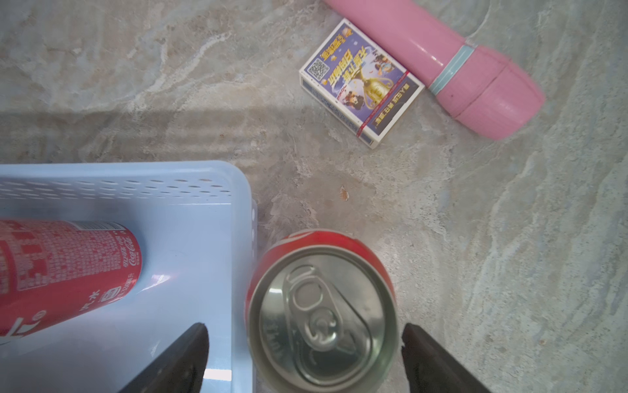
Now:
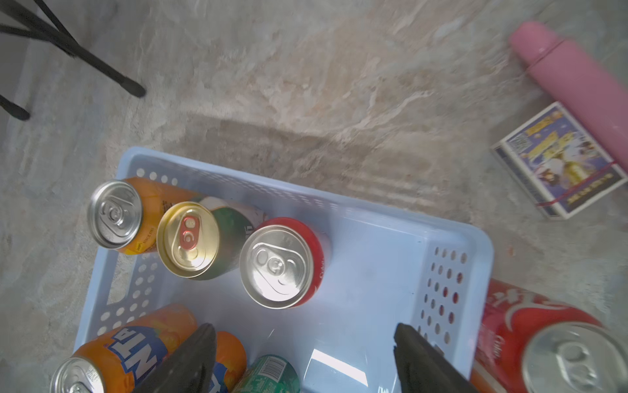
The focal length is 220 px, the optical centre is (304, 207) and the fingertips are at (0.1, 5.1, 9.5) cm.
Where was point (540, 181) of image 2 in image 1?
[346, 107]
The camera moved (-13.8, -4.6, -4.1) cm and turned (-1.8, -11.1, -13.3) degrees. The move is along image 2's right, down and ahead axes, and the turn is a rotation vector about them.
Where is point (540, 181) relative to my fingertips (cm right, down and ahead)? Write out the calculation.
In image 1: (346, 107)
Lens distortion: small
With the camera's turn undone = (346, 107) rotated by (1.8, 11.1, 13.3) degrees = (418, 110)
Shift in x = 418 − 540 = -122 px
Pixels from centre = 418 − 304 = 114 px
Depth = (focal length × move right − pixels from centre × move ahead) ÷ shift = (220 × (-13.8) − 114 × (-4.1)) ÷ (-122) = (-3036 − (-467.4)) ÷ (-122) = -2568.6 ÷ (-122) = 21.1 cm
Right of the camera = (x − centre x) × depth ÷ focal length = (540 − 304) × 21.1 ÷ 220 = 22.6 cm
Down from the camera = (y − centre y) × depth ÷ focal length = (181 − 207) × 21.1 ÷ 220 = -2.5 cm
From the fingertips = (right, down, depth) − fingertips = (22.6, -2.5, 21.1) − (0.1, 5.1, 9.5) = (22.5, -7.6, 11.6) cm
Would the fingertips close on that exact spot? no
